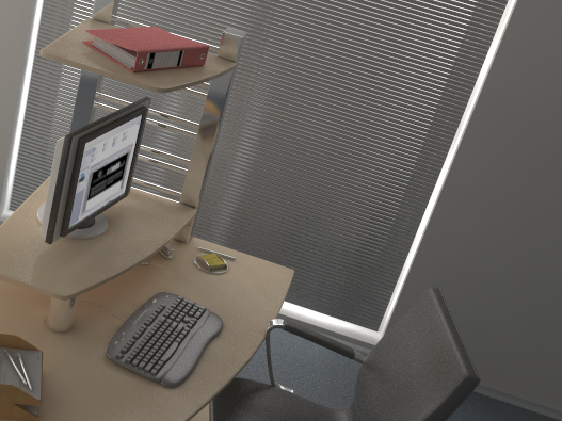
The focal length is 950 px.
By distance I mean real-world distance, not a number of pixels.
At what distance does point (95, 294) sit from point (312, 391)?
147 cm

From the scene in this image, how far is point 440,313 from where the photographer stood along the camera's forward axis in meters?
3.00

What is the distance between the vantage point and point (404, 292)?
4.51 m

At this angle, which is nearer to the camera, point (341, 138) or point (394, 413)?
point (394, 413)

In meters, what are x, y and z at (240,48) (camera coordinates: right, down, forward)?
(-0.14, -0.56, 3.27)

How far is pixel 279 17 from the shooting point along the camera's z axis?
414 centimetres

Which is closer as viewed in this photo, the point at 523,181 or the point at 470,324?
the point at 523,181

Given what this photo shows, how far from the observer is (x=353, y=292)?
462cm

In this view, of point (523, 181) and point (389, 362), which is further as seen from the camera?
point (523, 181)

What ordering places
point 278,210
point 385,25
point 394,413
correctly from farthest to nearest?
1. point 278,210
2. point 385,25
3. point 394,413

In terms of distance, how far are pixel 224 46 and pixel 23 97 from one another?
161 cm

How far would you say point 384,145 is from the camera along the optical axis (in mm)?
4306

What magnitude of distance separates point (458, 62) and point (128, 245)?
5.76ft

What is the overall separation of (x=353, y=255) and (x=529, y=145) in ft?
3.12

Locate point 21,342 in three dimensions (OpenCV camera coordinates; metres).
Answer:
(-0.73, 0.38, 2.62)

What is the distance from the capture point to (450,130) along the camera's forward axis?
4.23 meters

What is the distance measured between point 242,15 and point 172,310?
160 cm

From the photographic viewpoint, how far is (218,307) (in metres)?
3.26

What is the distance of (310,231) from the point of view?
4.53 metres

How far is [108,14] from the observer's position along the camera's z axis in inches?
129

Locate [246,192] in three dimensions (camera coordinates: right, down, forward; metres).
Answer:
(-0.16, -0.09, 4.49)

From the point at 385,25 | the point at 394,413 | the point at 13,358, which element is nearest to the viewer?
the point at 13,358

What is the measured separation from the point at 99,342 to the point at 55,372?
22 centimetres
